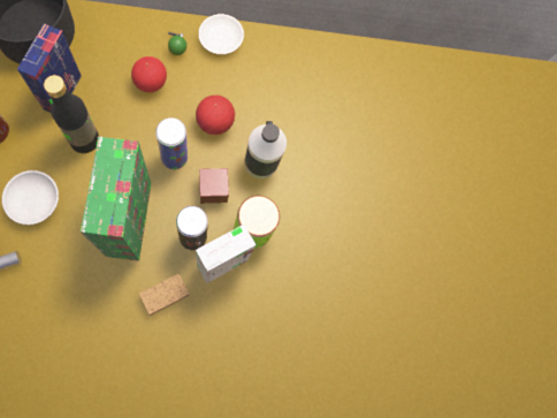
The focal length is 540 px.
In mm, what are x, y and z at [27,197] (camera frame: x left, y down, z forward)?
(482, -22, 975)

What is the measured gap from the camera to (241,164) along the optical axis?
1056 millimetres

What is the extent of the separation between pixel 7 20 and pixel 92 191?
0.55m

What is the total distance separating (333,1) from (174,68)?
1.694 ft

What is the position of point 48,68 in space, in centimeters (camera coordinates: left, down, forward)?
(40.8, -25.0, 90.8)

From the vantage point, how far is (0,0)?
1.03 meters

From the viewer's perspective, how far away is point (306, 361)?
97.9cm

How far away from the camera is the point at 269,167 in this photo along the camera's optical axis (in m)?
0.99

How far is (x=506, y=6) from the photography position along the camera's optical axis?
4.481ft

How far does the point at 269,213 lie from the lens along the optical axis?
0.93 metres

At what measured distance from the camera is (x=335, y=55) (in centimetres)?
114.6

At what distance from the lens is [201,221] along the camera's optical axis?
88.0cm

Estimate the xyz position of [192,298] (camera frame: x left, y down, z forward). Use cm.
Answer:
(15.9, 16.5, 97.7)

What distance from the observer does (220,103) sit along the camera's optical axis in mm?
1007
